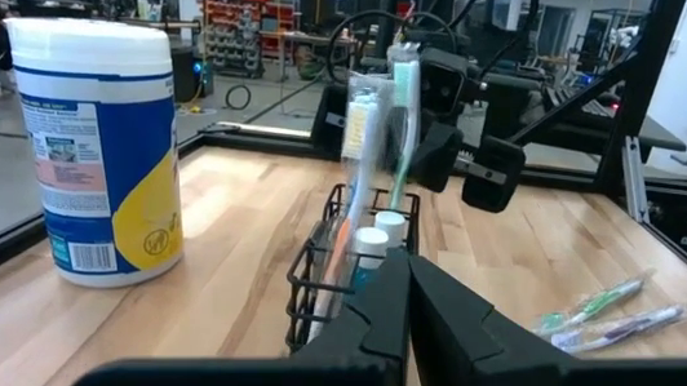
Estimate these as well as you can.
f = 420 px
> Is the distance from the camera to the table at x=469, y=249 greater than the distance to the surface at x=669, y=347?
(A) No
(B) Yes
(B)
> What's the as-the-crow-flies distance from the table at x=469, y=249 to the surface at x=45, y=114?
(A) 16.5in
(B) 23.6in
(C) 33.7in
(A)
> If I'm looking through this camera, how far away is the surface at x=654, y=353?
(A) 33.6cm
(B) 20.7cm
(A)
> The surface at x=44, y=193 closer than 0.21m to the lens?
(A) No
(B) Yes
(A)
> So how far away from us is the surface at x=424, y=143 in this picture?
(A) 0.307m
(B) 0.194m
(A)
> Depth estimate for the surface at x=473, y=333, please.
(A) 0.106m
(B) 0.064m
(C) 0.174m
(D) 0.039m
(B)
